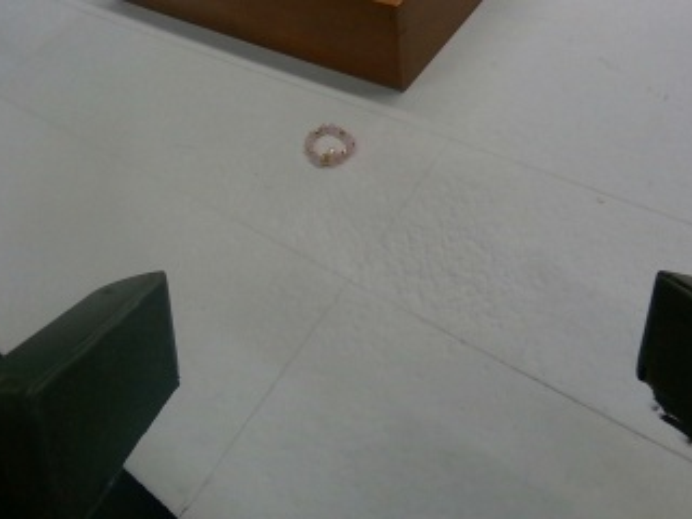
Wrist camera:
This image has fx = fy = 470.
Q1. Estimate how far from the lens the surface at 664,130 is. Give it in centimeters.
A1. Close to 21.8 centimeters.

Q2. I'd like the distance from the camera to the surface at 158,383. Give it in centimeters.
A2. It's 8.3 centimeters away.

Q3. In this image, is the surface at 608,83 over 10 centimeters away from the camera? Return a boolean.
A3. True

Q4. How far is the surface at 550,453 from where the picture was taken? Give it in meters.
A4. Its depth is about 0.158 meters.

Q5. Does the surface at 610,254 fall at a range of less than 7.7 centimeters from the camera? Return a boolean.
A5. False

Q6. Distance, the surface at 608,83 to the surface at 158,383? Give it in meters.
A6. Close to 0.256 meters.

